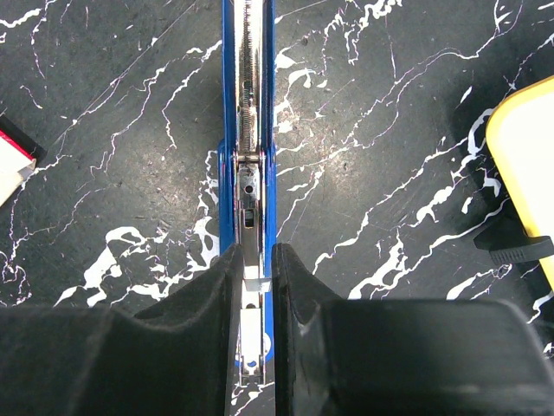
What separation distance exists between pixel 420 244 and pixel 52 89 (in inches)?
9.12

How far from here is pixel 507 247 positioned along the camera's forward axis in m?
0.197

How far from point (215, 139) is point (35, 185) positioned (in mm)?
102

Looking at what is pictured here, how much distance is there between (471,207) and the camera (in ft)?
0.723

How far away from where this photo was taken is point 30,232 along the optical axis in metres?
0.193

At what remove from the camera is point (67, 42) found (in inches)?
6.52

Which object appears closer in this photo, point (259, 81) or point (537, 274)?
point (259, 81)

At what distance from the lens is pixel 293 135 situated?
0.193 m

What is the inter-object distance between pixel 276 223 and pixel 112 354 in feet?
0.568

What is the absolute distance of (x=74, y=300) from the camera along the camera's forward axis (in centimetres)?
21.0

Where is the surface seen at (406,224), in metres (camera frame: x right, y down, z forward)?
(0.083, 0.008, 0.219)

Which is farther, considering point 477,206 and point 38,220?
point 477,206

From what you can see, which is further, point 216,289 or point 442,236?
point 442,236

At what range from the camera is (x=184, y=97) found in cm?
18.0

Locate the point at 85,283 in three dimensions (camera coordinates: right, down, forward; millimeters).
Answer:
(-118, 45, 207)

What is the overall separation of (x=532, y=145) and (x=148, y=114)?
0.200 meters

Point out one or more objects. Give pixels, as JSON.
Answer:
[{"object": "small silvery staple strip", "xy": [257, 281]}]

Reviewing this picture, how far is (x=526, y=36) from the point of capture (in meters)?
0.190
